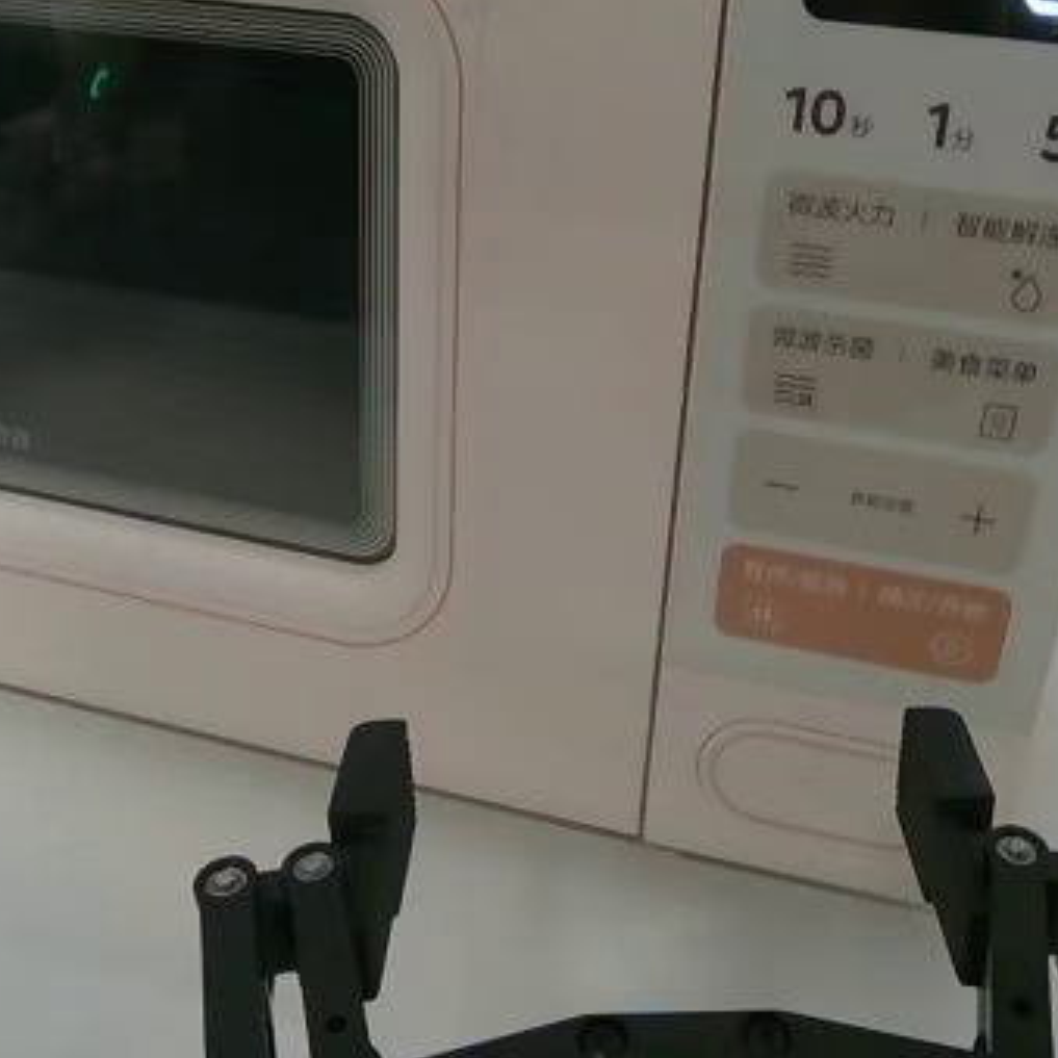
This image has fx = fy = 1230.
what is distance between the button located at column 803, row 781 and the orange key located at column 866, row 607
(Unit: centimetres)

The actual distance between the button located at column 803, row 781 and the orange key located at column 866, row 607 is close to 4.9 cm.

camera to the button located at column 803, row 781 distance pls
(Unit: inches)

In this image, the depth of the button located at column 803, row 781 is roughly 10.9 in.

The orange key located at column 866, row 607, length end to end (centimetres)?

The physical length of the orange key located at column 866, row 607 comes to roughly 5.9 cm.

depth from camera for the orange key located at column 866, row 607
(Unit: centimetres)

The orange key located at column 866, row 607 is at a depth of 25.7 cm.

